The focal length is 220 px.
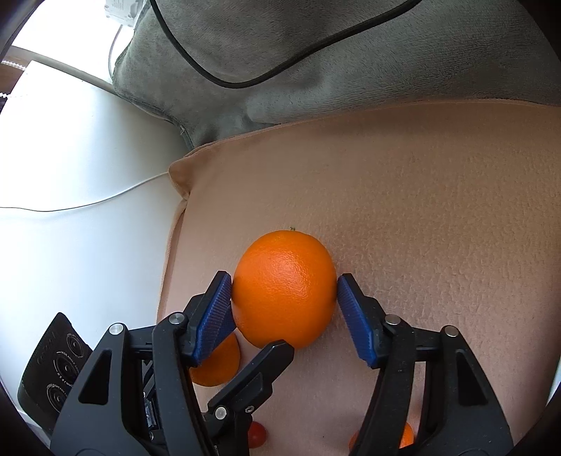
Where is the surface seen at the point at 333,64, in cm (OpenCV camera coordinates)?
(3.4, -10.2, 11.1)

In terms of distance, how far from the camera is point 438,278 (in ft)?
0.315

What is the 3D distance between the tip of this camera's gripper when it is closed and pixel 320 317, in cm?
3.6

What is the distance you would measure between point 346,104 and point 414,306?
14.2 centimetres

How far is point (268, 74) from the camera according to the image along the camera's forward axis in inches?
3.54

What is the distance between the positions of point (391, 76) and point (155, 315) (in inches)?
16.00

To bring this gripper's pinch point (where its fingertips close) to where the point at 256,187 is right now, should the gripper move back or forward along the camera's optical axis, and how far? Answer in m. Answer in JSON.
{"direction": "forward", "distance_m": 0.084}

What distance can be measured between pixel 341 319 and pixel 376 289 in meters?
0.031

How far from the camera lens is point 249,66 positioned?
0.131m

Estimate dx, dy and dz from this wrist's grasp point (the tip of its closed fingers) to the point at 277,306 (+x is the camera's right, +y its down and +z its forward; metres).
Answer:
(-0.003, 0.004, -0.031)

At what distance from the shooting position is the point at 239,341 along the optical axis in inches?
6.96

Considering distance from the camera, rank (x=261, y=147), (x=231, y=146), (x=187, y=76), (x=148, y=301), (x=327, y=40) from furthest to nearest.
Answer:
(x=148, y=301) > (x=231, y=146) > (x=261, y=147) > (x=187, y=76) > (x=327, y=40)

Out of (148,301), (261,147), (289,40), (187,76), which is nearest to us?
(289,40)

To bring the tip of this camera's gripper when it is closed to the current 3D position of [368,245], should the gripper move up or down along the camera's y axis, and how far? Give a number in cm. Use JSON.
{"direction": "up", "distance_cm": 2.1}

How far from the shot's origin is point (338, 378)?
0.114 m

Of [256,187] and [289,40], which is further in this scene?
[256,187]

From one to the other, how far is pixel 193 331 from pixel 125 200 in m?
0.263

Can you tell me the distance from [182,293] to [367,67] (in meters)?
0.311

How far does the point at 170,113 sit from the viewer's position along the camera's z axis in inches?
9.31

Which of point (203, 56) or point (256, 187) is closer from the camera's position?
point (203, 56)

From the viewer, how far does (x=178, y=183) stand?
29.7 cm

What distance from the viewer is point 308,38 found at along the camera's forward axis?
3.72 inches

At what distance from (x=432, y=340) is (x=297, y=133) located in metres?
0.189

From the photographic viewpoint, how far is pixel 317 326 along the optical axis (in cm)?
10.1

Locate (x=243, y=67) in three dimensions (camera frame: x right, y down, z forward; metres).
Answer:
(-0.030, -0.120, 0.136)

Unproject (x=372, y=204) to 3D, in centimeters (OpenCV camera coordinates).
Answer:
(6.0, -1.1, 13.4)

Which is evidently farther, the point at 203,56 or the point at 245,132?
the point at 245,132
